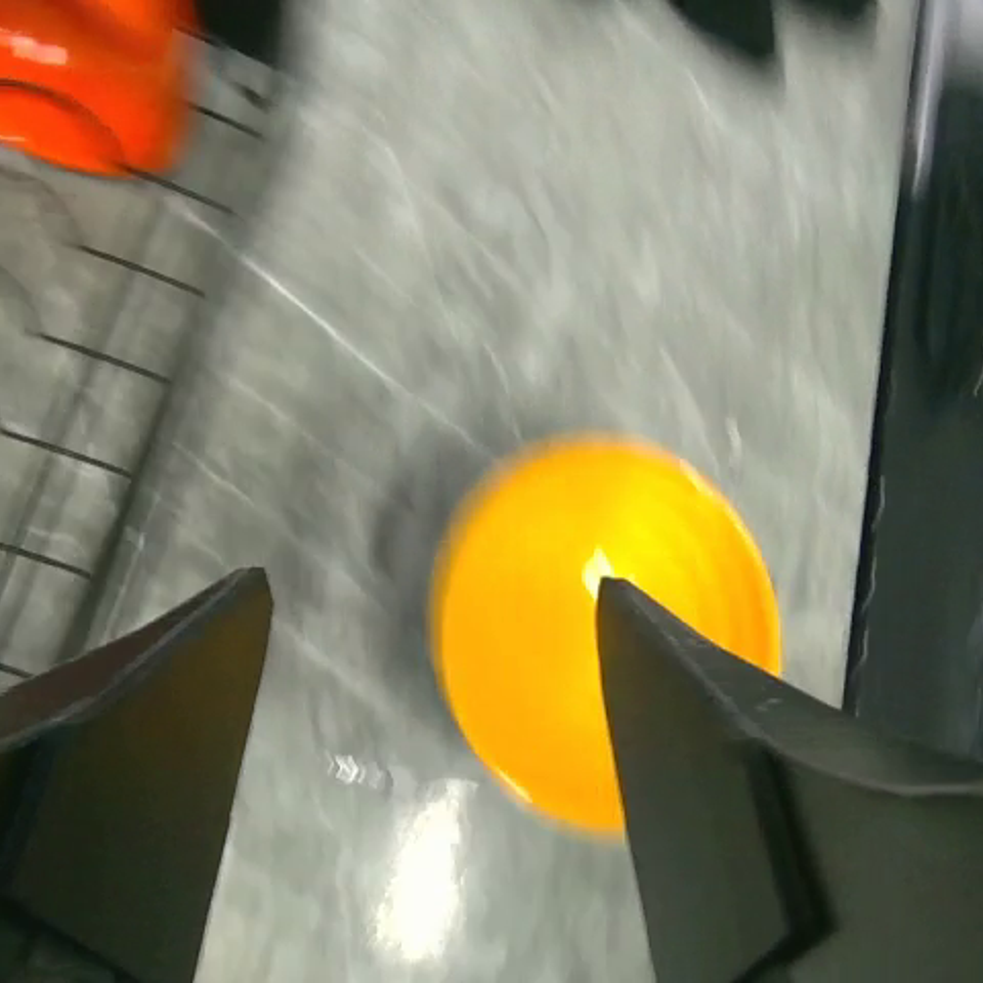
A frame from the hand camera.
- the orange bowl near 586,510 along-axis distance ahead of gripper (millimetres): 103
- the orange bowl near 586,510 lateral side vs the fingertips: right
